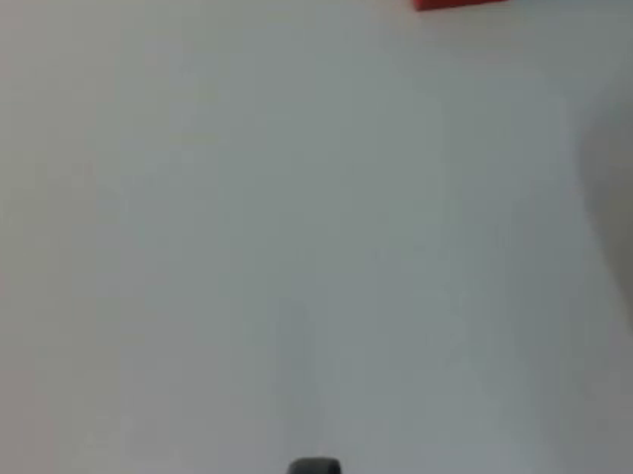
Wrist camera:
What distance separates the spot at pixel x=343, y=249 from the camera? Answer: Roughly 41.2 cm.
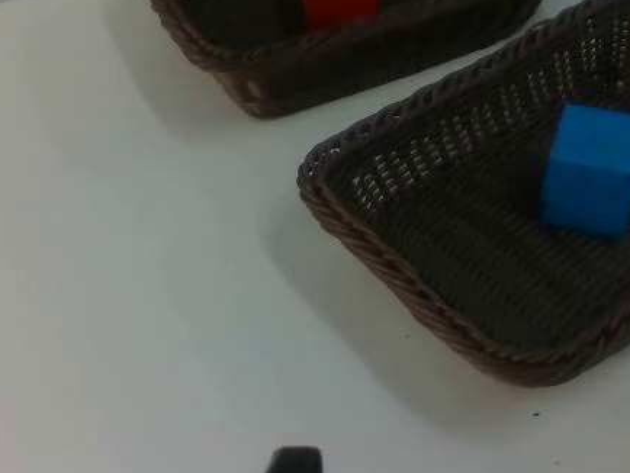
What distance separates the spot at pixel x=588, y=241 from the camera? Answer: Roughly 50.5 cm.
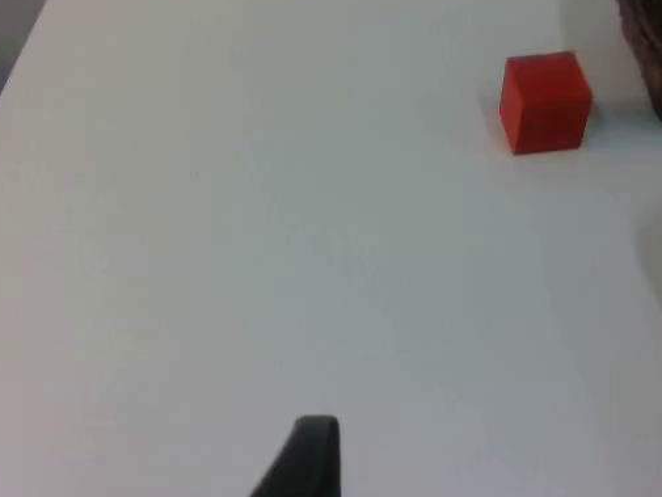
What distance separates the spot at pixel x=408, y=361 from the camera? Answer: Roughly 46.7 cm.
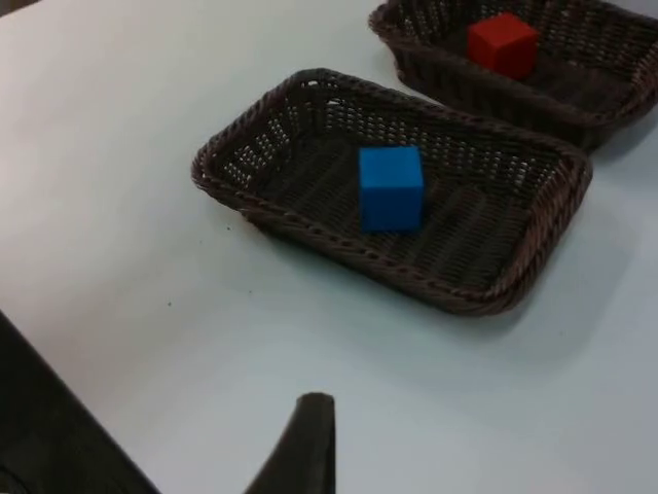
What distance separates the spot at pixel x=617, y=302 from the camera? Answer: Roughly 48.3 cm.
